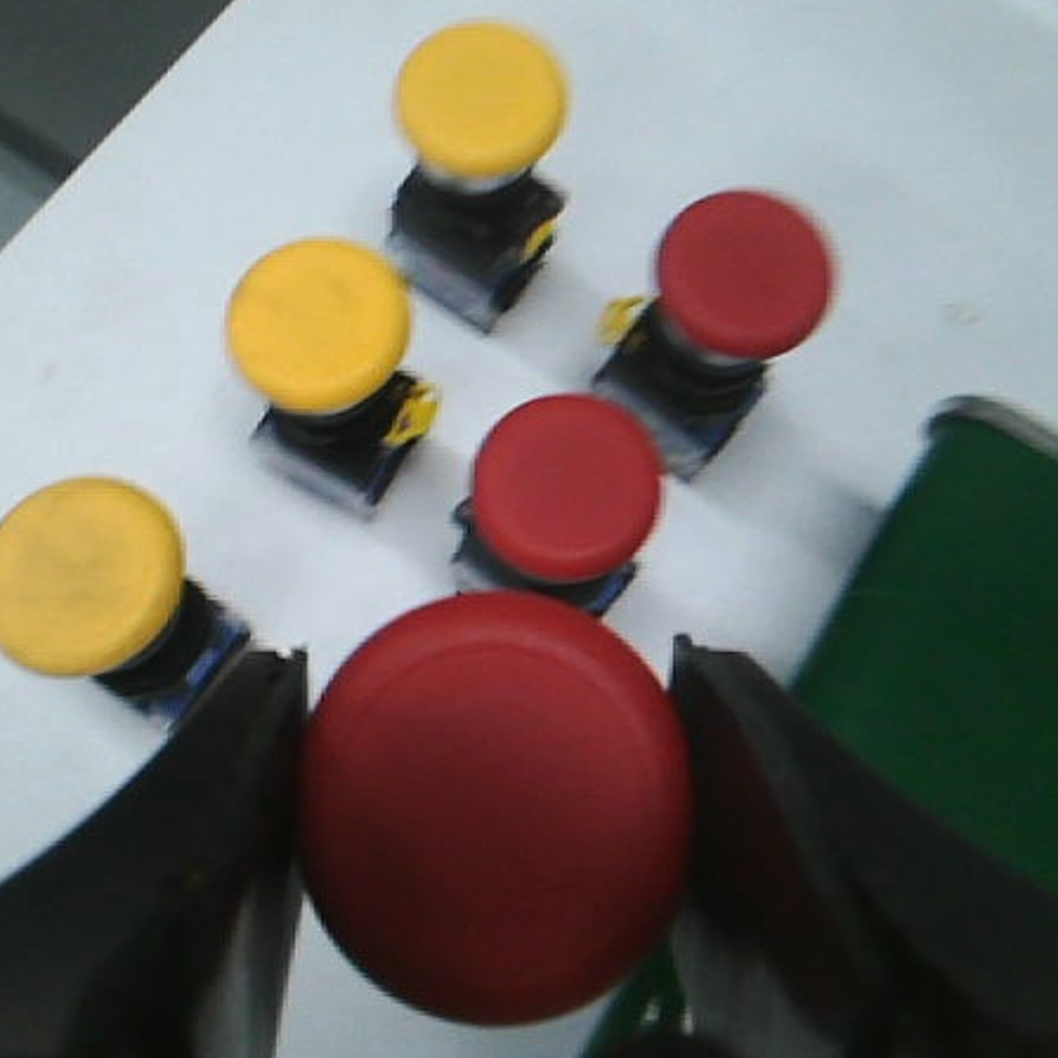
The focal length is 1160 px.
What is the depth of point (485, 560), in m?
0.258
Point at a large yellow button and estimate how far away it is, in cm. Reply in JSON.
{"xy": [317, 319], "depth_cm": 23.5}
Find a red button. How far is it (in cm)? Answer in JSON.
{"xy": [494, 787], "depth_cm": 10.3}
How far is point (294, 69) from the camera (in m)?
0.348
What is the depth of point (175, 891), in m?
0.074
